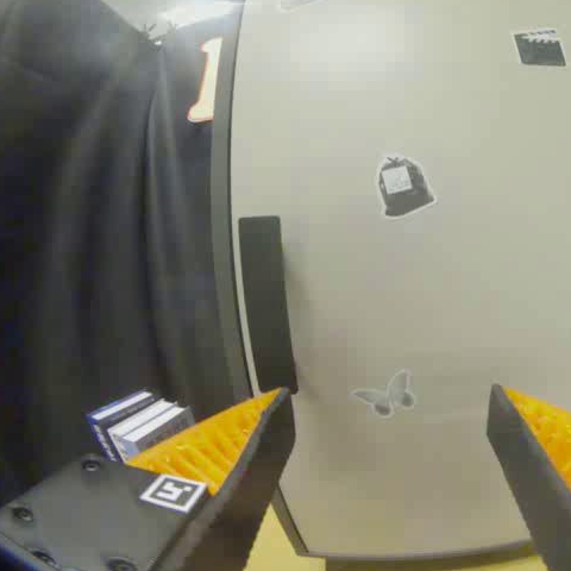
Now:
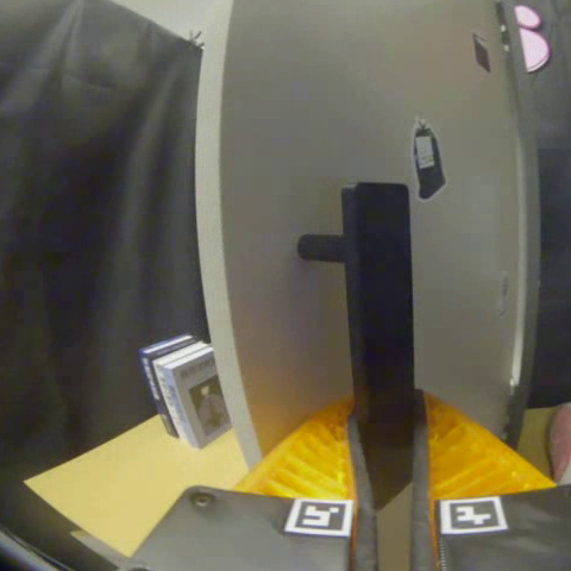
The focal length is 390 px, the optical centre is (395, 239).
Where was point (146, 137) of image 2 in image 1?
[83, 148]
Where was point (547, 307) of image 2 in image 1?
hidden
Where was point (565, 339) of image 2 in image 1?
out of view
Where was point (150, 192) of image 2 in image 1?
[85, 213]
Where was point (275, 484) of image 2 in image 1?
on the gripper
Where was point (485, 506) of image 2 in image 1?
on the gripper
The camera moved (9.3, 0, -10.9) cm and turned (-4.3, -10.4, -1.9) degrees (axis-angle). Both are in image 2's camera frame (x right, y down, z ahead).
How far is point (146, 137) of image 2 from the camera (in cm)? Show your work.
Same point in image 1: (83, 148)
Lens distortion: too large to triangulate
Estimated depth ≈ 86.7 cm
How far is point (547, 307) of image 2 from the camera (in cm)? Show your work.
Same point in image 1: hidden, so can't triangulate
Estimated depth ≈ 85.3 cm
